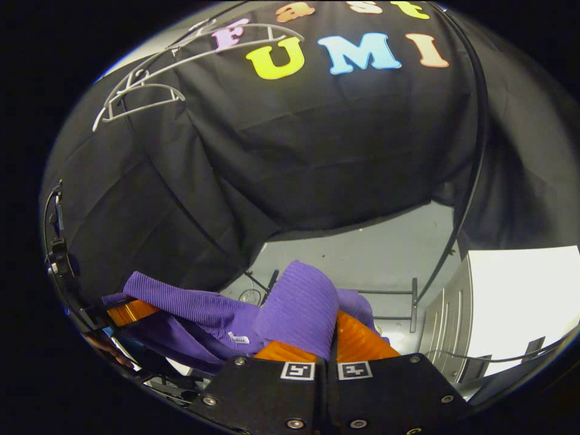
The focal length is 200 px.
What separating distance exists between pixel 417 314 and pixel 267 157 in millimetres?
1239

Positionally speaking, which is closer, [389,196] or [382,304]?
[382,304]

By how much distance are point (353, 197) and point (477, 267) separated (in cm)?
90.2

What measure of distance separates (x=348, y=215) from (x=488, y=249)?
0.945 metres

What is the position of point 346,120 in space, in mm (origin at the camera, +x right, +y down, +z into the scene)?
(264, -567, 842)

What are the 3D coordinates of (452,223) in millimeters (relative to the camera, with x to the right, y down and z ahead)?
(1028, 40, 916)

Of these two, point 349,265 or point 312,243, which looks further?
point 312,243

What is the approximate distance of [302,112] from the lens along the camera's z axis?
879 mm

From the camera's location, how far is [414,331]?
57.4cm

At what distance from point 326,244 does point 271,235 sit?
0.445m

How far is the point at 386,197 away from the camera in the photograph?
1.090 metres

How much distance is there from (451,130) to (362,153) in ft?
1.873

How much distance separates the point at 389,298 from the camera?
764 millimetres

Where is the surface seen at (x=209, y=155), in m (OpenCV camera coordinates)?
(-0.553, -0.463, 1.163)

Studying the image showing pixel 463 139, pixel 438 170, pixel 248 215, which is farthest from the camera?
pixel 248 215

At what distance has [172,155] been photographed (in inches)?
38.31

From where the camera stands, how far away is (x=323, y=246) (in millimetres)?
1198

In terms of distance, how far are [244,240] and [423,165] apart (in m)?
1.280

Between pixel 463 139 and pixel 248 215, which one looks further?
pixel 248 215

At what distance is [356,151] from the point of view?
939mm

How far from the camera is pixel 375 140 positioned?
0.868 metres

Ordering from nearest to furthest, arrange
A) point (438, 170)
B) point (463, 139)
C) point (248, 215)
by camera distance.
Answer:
point (463, 139) → point (438, 170) → point (248, 215)

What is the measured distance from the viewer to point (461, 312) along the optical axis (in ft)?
0.874
